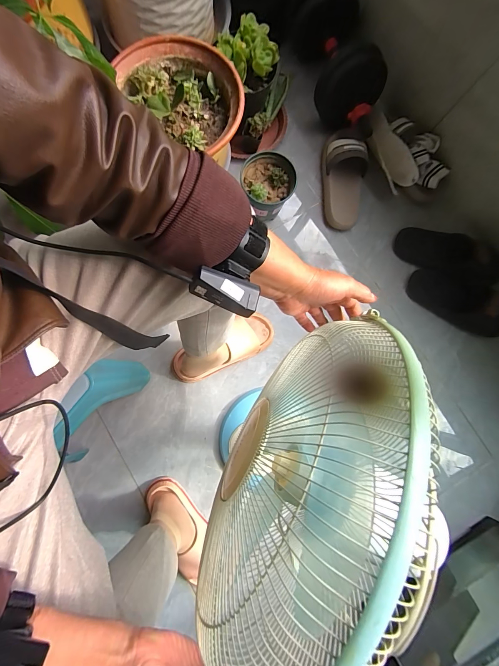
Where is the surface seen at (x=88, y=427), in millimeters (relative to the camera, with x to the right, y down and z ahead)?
(-410, 235, 721)

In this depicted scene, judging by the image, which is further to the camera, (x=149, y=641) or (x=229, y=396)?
(x=229, y=396)

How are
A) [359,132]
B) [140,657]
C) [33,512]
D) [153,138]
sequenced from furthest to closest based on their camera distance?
[359,132], [33,512], [140,657], [153,138]

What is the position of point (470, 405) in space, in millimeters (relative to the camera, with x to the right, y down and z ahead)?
(561, 188, 857)

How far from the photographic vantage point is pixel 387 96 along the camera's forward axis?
86.8cm

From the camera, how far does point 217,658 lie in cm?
29.4

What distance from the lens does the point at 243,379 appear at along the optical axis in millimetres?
783

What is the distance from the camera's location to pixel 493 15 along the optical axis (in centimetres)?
67.1

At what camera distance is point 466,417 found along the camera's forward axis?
0.851 metres

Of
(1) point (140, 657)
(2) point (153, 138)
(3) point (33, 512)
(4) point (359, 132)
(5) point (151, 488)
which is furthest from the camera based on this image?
(4) point (359, 132)

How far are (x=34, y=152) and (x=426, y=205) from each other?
97.1 cm

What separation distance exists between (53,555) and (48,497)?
0.062 meters

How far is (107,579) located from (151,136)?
0.503 meters

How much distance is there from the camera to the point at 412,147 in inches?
33.26

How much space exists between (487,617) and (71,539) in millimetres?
920

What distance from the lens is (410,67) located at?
0.827m

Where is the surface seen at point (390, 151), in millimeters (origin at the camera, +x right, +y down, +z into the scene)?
(373, -495, 861)

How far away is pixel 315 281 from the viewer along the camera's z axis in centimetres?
36.0

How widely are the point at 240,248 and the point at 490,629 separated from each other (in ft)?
3.282

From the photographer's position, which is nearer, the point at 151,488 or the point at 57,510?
the point at 57,510

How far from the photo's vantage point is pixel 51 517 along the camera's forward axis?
0.347m

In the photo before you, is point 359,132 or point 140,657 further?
point 359,132

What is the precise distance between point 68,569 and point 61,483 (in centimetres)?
10.2
